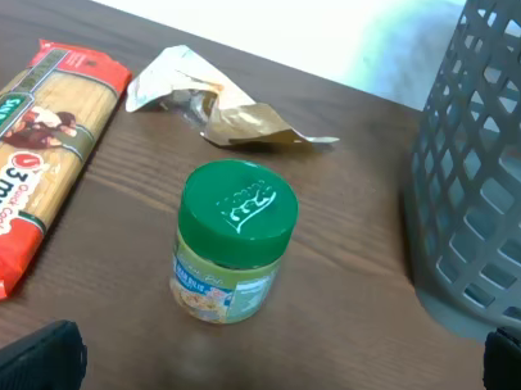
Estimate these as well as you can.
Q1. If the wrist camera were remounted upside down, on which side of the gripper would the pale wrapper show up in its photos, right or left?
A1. right

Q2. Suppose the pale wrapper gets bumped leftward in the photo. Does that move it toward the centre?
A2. no

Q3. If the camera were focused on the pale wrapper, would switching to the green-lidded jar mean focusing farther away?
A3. no

